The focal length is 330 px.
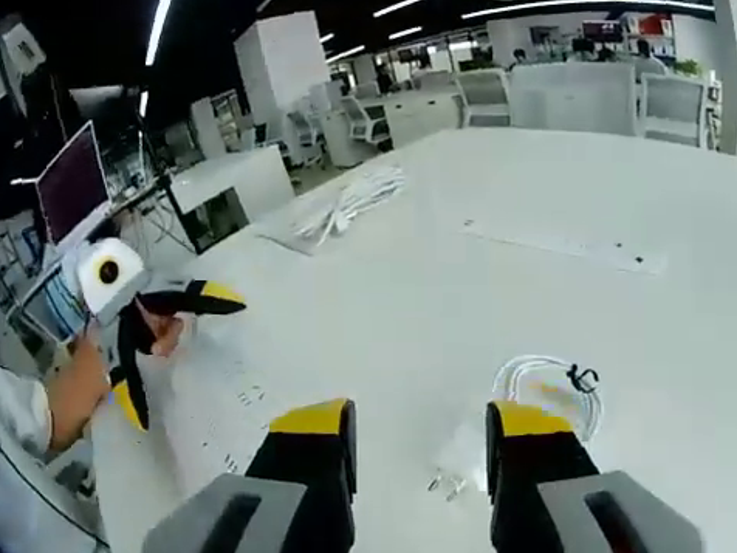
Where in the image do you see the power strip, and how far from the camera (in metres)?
(251, 394), 0.283 metres

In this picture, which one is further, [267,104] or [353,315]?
[267,104]

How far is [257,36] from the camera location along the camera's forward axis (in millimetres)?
3648

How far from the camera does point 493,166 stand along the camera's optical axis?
0.592 metres

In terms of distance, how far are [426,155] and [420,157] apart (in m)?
0.016

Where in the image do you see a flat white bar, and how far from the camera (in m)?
[565,245], 0.321 m

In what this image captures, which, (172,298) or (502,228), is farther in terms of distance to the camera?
(502,228)

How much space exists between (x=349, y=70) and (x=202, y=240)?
4233 mm

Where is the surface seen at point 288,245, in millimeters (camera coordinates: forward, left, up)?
(539, 135, 51)

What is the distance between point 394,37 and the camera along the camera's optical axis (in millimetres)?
4349

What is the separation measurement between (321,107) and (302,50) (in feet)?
4.290

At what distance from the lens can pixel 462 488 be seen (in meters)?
0.164

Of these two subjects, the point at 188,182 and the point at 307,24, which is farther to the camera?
the point at 307,24

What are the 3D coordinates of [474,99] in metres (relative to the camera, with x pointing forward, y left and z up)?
(2.170, -0.778, 1.371)

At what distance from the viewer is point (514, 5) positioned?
10.791ft

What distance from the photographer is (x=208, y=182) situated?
1.874m

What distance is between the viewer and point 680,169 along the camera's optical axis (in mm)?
378

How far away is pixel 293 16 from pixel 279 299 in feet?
17.479

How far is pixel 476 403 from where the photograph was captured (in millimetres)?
211
